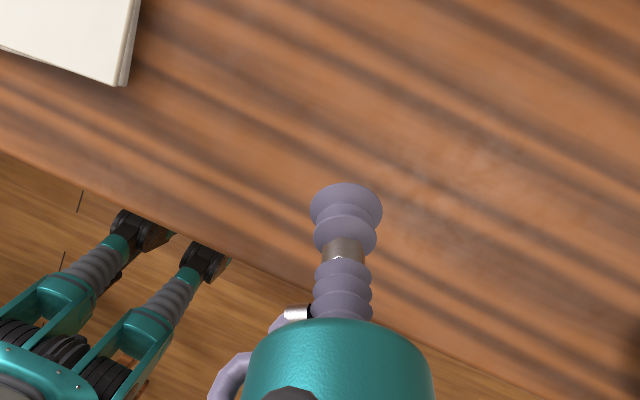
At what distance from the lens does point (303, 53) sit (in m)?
0.389

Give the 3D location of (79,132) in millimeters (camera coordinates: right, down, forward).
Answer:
(-283, -79, 427)

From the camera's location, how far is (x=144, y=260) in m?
1.456

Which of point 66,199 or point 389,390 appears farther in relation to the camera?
point 66,199

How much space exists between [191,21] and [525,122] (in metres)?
0.374

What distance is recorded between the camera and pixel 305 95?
39.8cm

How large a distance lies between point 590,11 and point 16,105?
632 millimetres

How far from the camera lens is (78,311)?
2.349 ft

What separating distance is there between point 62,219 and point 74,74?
4.236 feet

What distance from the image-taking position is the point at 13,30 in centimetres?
38.5

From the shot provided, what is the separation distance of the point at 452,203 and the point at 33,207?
1.649 meters

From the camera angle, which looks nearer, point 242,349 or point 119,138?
point 119,138

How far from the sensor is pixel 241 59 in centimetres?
39.5

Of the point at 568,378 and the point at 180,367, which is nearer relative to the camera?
the point at 568,378

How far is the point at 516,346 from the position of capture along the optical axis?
0.445 metres

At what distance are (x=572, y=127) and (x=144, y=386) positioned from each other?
176.4 centimetres

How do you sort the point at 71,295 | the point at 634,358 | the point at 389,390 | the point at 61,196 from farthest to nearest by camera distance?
the point at 61,196 > the point at 71,295 > the point at 634,358 > the point at 389,390

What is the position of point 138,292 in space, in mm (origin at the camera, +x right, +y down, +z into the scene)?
(-745, 380, 1490)

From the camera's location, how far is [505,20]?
0.368 metres

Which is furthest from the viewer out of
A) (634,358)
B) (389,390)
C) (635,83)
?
(634,358)

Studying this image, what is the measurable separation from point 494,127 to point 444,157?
6.0cm

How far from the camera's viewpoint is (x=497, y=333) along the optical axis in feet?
1.454

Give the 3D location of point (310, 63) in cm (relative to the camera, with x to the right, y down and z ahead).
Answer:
(-1.0, -14.7, 39.1)
